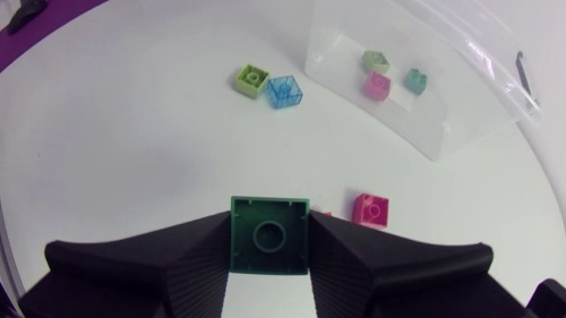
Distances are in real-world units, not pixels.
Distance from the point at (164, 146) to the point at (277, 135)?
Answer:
Roughly 0.127 m in a straight line.
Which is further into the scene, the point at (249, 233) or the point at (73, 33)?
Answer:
That would be the point at (73, 33).
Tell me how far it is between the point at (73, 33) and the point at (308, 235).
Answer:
Roughly 0.509 m.
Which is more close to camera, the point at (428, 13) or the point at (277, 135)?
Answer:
The point at (428, 13).
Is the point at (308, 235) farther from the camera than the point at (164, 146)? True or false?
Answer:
false
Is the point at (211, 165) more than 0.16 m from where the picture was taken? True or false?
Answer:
true
